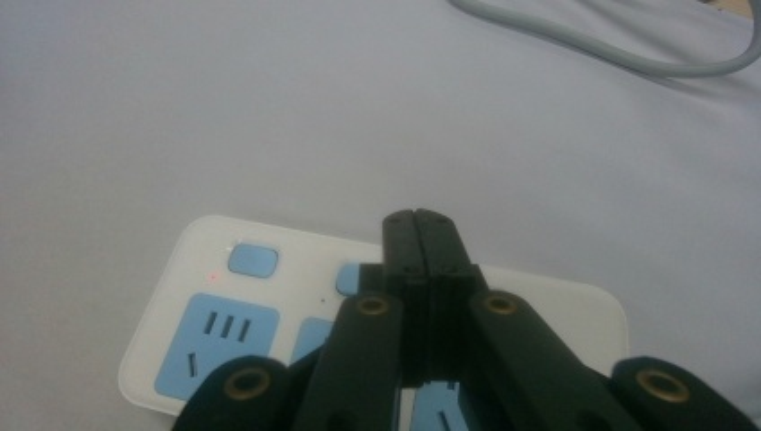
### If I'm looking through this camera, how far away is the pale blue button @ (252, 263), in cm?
The pale blue button @ (252, 263) sits about 14.3 centimeters away.

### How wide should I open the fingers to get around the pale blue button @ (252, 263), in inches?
Approximately 0.4 inches.

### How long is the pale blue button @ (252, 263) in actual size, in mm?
Around 18 millimeters, longest side.

